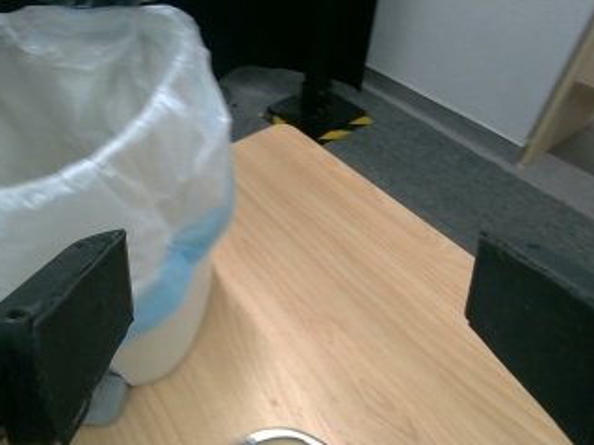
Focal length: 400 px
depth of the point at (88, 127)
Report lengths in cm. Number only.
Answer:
33.8
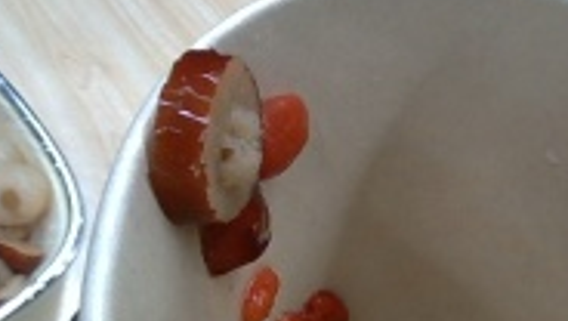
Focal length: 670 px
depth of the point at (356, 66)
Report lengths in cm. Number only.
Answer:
10.0
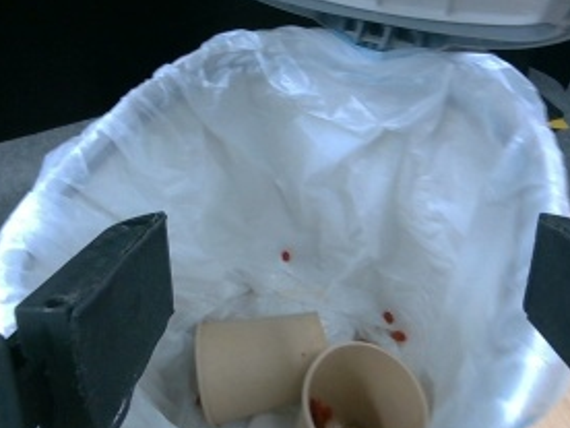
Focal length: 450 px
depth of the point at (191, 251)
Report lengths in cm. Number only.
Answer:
28.2
